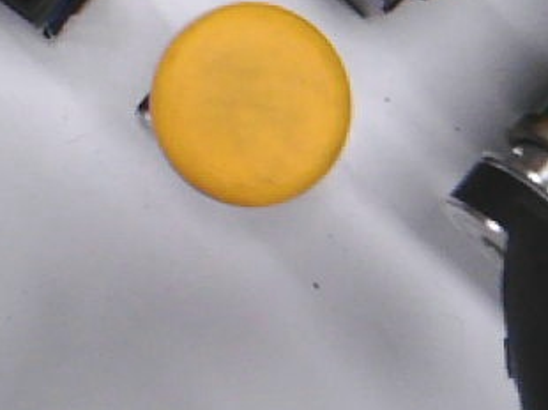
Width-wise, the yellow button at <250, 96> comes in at 0.037 metres.
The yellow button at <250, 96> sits 0.161 metres from the camera.
